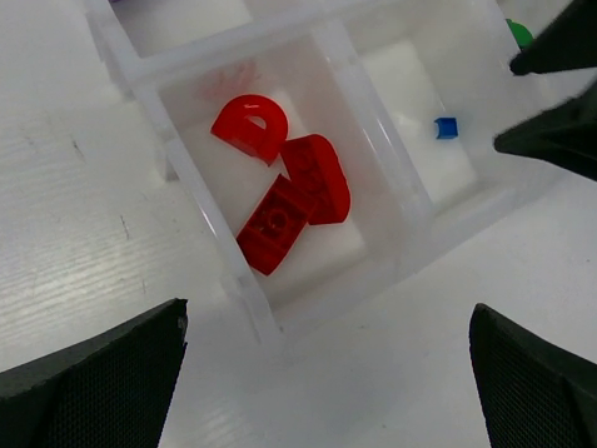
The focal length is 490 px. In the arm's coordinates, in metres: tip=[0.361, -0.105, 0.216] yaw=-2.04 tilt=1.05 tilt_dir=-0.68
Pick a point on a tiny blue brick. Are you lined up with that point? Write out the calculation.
Tiny blue brick: at (448, 124)
Spot straight below the gripper: (256, 312)
Gap right in the image ≈ 0.163 m
Gap up in the image ≈ 0.158 m
Image right, in the arm's axes = (cos(yaw), sin(yaw)) = (cos(-2.04), sin(-2.04)) = (-0.452, -0.892)
Image up, in the arm's axes = (-sin(yaw), cos(yaw)) = (0.892, -0.452)
Move = gap right * image right + gap up * image up = 0.163 * (-0.452, -0.892) + 0.158 * (0.892, -0.452) = (0.067, -0.217) m
Goal = tip + move = (0.361, -0.105) + (0.067, -0.217) = (0.428, -0.322) m
Distance to move = sqrt(0.067^2 + (-0.217)^2) = 0.227 m
Lined up (within 0.02 m)? 0.227 >= 0.02, so no
